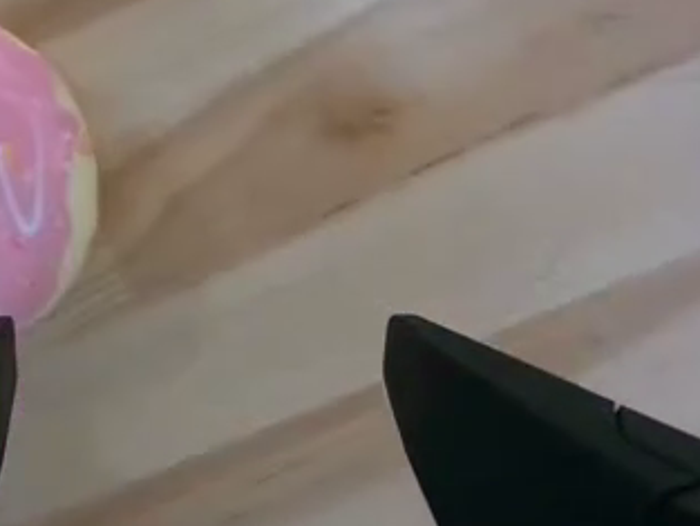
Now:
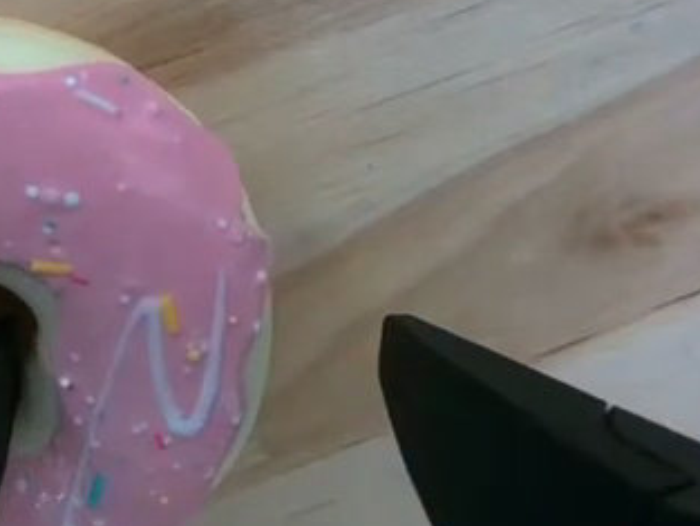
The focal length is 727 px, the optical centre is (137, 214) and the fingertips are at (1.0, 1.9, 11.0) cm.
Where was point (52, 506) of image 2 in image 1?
out of view
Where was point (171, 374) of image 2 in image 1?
[17, 197]
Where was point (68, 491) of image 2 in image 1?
out of view
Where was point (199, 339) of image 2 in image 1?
[29, 174]
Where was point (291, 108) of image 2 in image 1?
[123, 46]
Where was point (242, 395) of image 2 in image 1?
[64, 212]
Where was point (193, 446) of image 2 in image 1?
[37, 245]
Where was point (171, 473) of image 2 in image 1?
[27, 263]
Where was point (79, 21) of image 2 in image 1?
out of view
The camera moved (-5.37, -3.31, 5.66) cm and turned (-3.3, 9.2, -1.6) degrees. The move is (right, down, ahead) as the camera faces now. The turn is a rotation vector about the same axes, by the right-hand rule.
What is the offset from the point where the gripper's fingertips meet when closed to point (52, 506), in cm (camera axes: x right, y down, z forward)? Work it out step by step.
In image 1: out of view, so can't triangulate
Depth by eye ≈ 9.4 cm
Right of the camera = (x − centre x) × depth ÷ focal length = (52 − 137) × 9.4 ÷ 727 = -1.1 cm
Down from the camera = (y − centre y) × depth ÷ focal length = (506 − 214) × 9.4 ÷ 727 = 3.8 cm
From the fingertips = (right, down, depth) − fingertips = (-1.1, 3.8, 9.4) − (1.0, 1.9, 11.0) = (-2.1, 1.9, -1.6) cm
Between the fingers? maybe
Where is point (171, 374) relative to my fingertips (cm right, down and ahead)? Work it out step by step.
In image 1: (17, 197)
Lens distortion: small
Without the rotation = (17, 197) rotated by (3.3, -9.2, 1.6) degrees = (-107, 148)
Shift in x = -107 − 171 = -278 px
Pixels from centre = -107 − 137 = -244 px
Depth = (focal length × move right − pixels from centre × move ahead) ÷ shift = (727 × (-5.37) − (-244) × 5.66) ÷ (-278) = (-3903.99 − (-1381.04)) ÷ (-278) = -2522.95 ÷ (-278) = 9.1 cm
Right of the camera = (x − centre x) × depth ÷ focal length = (171 − 137) × 9.1 ÷ 727 = 0.4 cm
Down from the camera = (y − centre y) × depth ÷ focal length = (374 − 214) × 9.1 ÷ 727 = 2.0 cm
From the fingertips = (right, down, depth) − fingertips = (0.4, 2.0, 9.1) − (1.0, 1.9, 11.0) = (-0.6, 0.1, -1.9) cm
Between the fingers? yes
